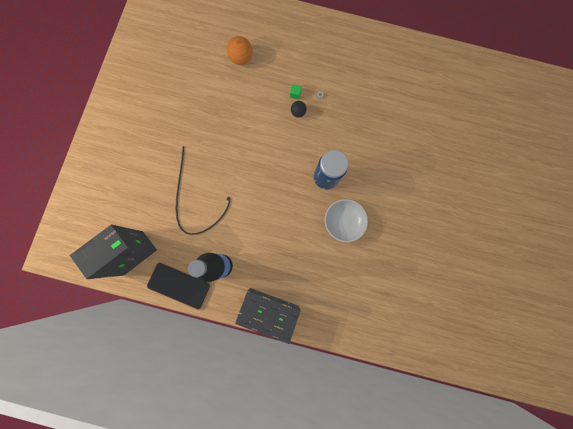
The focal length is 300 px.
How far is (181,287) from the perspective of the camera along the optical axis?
742mm

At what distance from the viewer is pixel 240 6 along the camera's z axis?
87.3cm

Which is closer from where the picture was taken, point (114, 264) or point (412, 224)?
point (114, 264)

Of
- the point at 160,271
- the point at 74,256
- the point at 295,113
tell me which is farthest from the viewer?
the point at 295,113

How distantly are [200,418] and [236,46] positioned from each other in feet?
2.825

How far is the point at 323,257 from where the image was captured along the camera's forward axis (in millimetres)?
771

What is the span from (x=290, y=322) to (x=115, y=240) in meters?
0.410

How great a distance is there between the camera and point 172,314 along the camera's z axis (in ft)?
4.181

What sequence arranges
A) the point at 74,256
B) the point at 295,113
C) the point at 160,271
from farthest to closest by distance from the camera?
the point at 295,113 → the point at 160,271 → the point at 74,256

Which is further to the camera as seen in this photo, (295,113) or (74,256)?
(295,113)

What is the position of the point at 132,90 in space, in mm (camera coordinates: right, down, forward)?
(-420, -340, 824)

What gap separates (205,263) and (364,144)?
1.735ft

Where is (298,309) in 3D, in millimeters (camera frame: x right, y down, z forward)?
(27, 216, 687)

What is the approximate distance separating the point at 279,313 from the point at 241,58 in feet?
2.157

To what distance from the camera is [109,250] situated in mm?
612

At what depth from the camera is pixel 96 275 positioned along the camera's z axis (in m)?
0.622

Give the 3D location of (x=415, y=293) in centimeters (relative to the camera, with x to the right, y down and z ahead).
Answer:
(32.8, 20.1, 76.4)

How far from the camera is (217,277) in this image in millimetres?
617

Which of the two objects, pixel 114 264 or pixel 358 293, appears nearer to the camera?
pixel 114 264

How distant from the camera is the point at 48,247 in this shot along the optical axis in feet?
2.477

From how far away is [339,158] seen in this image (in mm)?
683

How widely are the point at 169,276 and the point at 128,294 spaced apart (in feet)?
0.361

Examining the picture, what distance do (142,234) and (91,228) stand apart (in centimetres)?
14.3
